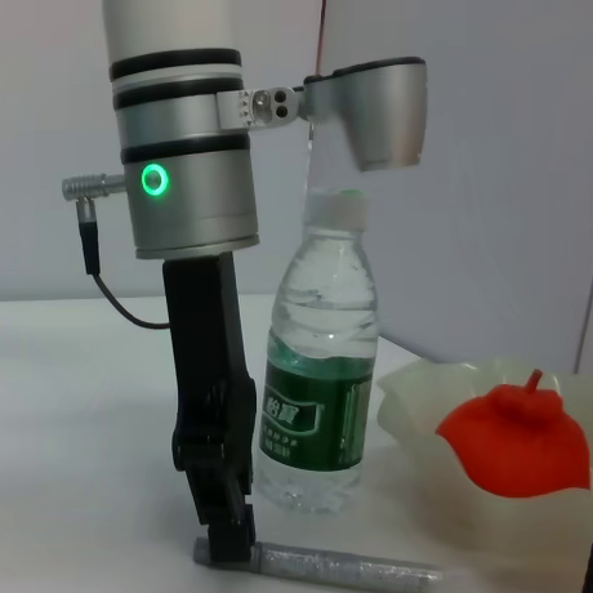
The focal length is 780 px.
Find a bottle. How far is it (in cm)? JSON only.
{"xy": [321, 347], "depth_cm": 40.6}
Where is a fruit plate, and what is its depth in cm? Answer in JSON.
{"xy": [548, 527], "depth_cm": 37.7}
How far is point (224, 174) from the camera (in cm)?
30.4
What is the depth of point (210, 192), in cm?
30.3
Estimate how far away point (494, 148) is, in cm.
64.6
